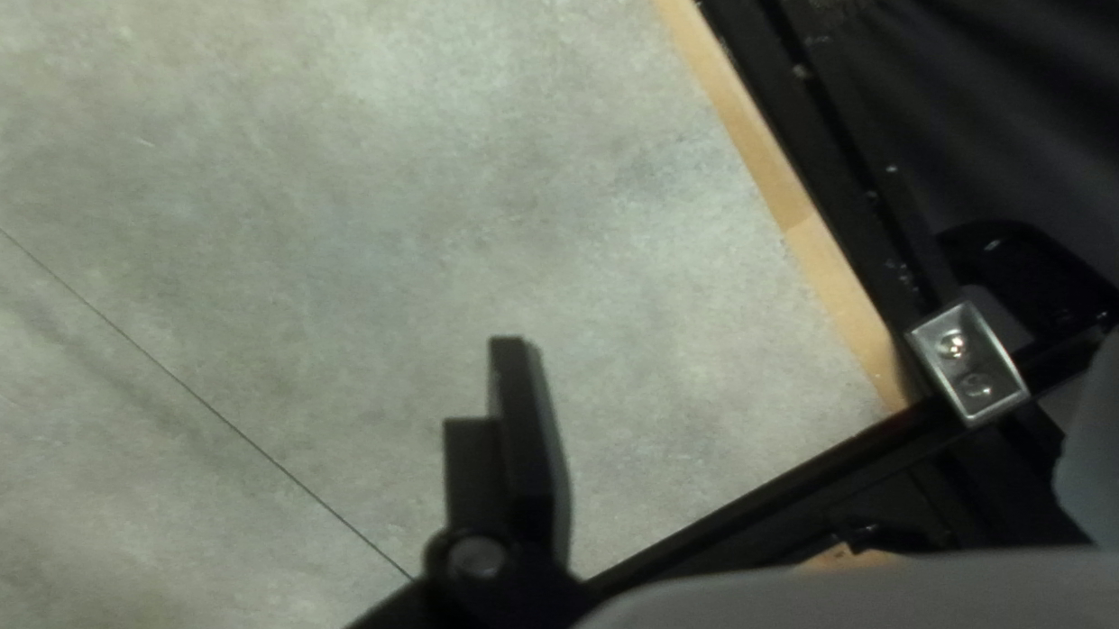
Estimate the physical length of the metal bracket from the picture.
=> 1.3 inches
Find the depth of the metal bracket.
=> 11.1 inches
